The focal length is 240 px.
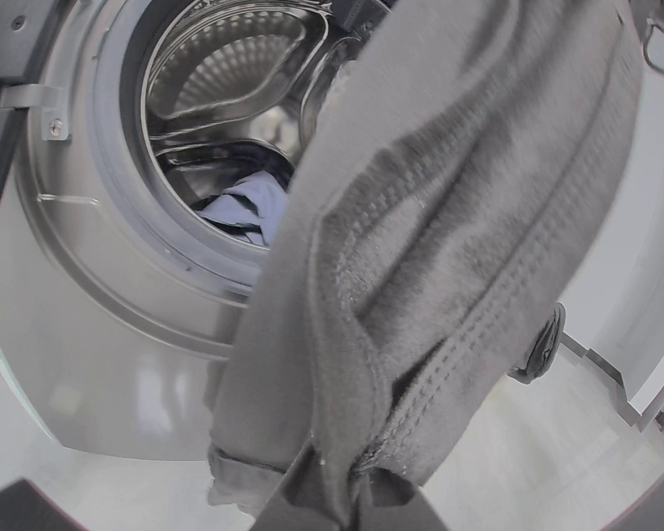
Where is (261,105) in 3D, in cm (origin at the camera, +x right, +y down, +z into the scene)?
(-12.1, -27.6, 35.8)

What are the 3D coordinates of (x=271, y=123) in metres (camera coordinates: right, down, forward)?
(-0.105, -0.250, 0.377)

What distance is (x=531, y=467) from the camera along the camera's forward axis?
34.8 cm

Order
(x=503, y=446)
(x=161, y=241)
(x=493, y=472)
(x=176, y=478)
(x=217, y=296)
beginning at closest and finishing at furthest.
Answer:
(x=161, y=241) < (x=217, y=296) < (x=176, y=478) < (x=493, y=472) < (x=503, y=446)

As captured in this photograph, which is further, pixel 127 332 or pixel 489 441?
pixel 489 441

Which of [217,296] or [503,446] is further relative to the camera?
[503,446]

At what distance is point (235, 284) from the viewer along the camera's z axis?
17.6cm

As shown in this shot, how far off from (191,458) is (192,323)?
255 mm

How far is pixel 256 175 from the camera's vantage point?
359 mm

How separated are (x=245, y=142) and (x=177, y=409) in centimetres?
40.6

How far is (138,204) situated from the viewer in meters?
0.13

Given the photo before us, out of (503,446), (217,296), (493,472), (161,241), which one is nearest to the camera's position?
(161,241)

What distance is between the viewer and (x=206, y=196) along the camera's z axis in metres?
0.41

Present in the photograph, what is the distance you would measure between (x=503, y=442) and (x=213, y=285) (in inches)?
29.90

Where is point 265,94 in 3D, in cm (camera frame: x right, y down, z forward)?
(-11.5, -29.5, 35.4)

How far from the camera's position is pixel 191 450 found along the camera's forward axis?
0.23 metres

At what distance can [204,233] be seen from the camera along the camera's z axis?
0.21 metres

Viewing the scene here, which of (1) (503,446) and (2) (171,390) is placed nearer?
(2) (171,390)

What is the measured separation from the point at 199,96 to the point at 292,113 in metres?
0.17

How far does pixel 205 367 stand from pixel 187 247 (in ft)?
0.37

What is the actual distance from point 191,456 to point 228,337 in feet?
0.77

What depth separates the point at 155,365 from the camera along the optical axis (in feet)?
0.56

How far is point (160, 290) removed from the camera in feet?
0.51
